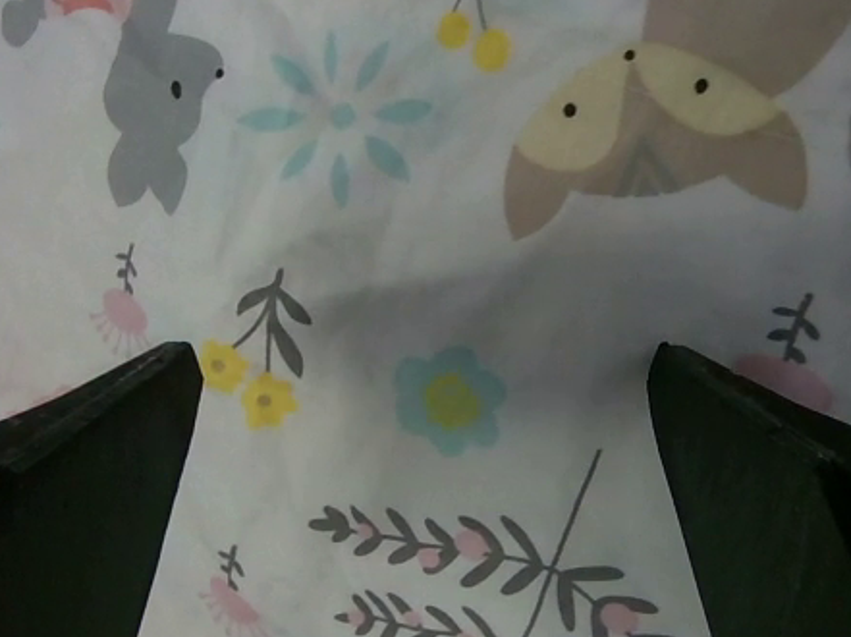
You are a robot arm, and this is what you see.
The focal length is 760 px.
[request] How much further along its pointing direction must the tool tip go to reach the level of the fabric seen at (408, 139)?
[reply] 3.9 cm ahead.
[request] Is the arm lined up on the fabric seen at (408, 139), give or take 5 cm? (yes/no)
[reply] yes
